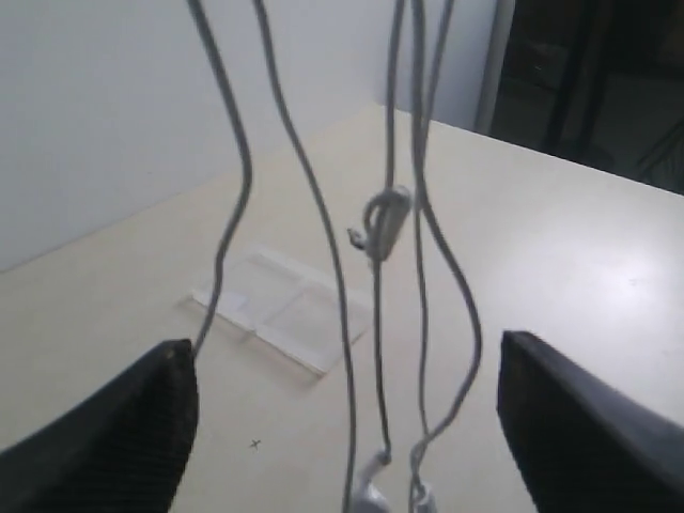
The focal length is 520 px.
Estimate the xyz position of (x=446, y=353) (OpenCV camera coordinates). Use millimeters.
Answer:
(107, 122, 533)

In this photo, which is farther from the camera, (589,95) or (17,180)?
(589,95)

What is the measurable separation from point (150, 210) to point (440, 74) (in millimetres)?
832

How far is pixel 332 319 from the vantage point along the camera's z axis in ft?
1.860

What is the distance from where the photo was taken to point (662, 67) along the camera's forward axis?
10.250 feet

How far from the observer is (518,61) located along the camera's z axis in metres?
3.515

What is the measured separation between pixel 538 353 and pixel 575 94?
2808 mm

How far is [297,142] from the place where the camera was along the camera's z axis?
0.924 m

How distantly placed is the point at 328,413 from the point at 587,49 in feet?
8.029

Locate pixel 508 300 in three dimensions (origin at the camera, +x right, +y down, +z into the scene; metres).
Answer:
(0.192, 0.078, 0.603)

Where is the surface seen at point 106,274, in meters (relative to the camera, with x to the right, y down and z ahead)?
(-0.272, 0.049, 0.617)

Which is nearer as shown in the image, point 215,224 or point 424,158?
point 215,224

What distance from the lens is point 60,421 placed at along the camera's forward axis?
83mm

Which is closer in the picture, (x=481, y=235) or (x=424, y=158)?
(x=481, y=235)

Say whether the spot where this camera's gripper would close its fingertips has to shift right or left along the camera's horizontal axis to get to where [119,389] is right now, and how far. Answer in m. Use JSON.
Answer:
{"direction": "left", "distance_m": 0.040}

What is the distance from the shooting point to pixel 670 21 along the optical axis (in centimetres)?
280.6

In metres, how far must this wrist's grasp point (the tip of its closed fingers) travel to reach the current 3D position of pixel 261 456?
0.355

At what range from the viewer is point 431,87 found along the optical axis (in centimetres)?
121.8

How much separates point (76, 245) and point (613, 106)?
10.638ft

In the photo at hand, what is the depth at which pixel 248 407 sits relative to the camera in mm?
472

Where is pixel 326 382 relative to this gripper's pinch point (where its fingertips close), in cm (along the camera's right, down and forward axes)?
(-1.4, 11.0, 37.8)

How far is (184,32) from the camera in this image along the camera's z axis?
68.2cm

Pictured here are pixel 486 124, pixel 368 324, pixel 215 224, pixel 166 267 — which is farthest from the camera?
pixel 486 124

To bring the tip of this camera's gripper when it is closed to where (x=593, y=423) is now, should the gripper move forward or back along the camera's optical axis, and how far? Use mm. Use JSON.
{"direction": "back", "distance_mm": 40}

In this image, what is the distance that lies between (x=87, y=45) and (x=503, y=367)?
2.033 feet

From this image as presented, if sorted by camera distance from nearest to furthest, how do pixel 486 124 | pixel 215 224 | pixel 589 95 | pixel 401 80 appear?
pixel 215 224
pixel 401 80
pixel 486 124
pixel 589 95

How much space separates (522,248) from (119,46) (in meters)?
0.555
